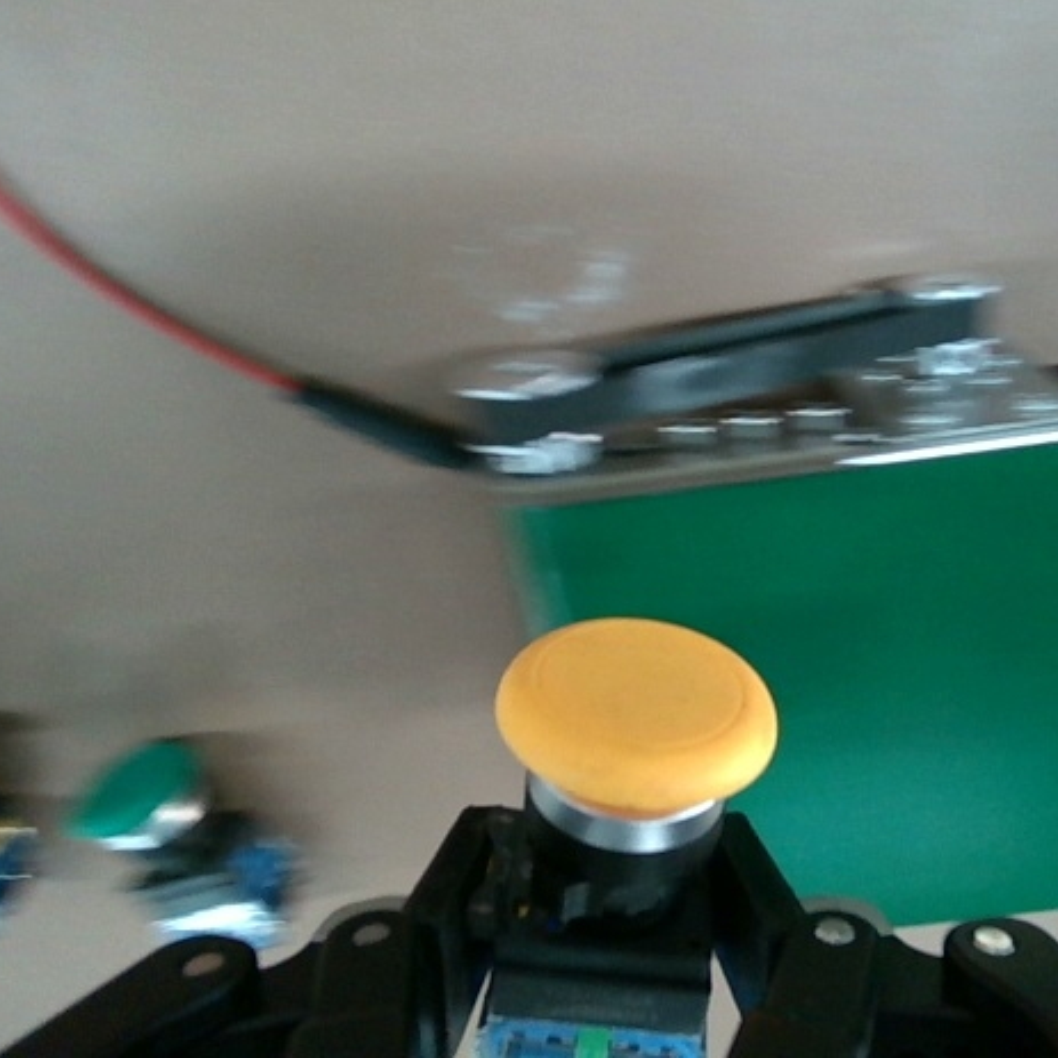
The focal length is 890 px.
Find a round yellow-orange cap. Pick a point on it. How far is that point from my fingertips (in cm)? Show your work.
Where the fingertips would meet: at (609, 854), depth ~ 16.4 cm
Round yellow-orange cap: at (640, 716), depth ~ 12.3 cm
Ahead = object depth - fingertip depth = 12.3 - 16.4 = -4.1 cm
Right of the fingertips ~ 0.7 cm
Down from the fingertips ~ -3.5 cm
Total distance = sqrt(ahead**2 + right**2 + down**2) = sqrt((-4.1)**2 + 0.7**2 + (-3.5)**2) = 5.4 cm
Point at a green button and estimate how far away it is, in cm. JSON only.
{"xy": [158, 773], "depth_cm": 29.2}
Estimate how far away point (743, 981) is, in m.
0.10
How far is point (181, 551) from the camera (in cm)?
27.5
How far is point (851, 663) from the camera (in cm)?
21.5
